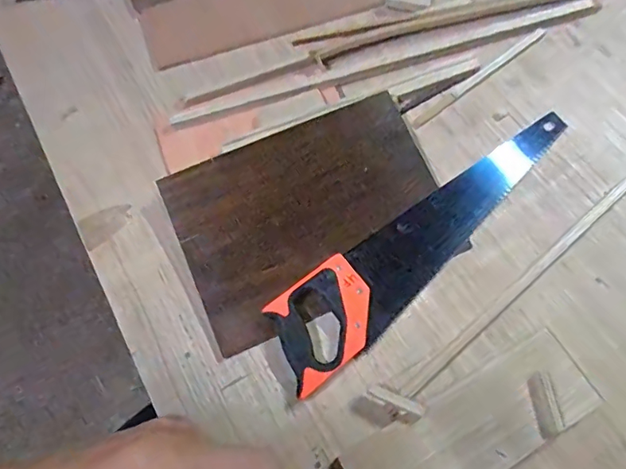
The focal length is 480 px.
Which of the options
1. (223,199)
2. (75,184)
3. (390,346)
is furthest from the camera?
(75,184)

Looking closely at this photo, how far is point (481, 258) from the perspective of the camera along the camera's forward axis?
0.626 meters

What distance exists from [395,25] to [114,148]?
0.484 metres

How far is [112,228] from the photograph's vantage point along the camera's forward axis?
0.661 meters

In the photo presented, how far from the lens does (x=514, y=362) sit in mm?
554

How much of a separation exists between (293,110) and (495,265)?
35.5 cm

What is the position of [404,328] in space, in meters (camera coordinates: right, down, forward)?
(0.112, 0.116, 0.591)

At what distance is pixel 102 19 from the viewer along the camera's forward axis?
0.818 m

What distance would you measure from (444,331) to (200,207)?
1.157ft

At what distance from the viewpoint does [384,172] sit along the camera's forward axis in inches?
25.75

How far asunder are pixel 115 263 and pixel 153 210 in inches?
3.35

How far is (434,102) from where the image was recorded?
2.394 ft

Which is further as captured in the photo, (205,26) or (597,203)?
(205,26)

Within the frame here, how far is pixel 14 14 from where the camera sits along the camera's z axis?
0.809 metres

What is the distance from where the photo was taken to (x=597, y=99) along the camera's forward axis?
71.9 cm

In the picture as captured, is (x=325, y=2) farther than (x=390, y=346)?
Yes

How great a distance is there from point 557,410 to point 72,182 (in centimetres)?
71.9

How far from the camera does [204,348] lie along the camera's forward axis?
0.600m

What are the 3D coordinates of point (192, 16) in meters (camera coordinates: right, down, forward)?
(-0.213, -0.385, 0.853)

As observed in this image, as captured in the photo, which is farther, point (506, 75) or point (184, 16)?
point (184, 16)

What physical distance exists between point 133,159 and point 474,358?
0.572 meters

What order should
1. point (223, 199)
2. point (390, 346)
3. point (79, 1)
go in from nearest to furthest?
point (390, 346) → point (223, 199) → point (79, 1)

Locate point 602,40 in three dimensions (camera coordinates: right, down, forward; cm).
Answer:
(46.4, -31.2, 76.7)
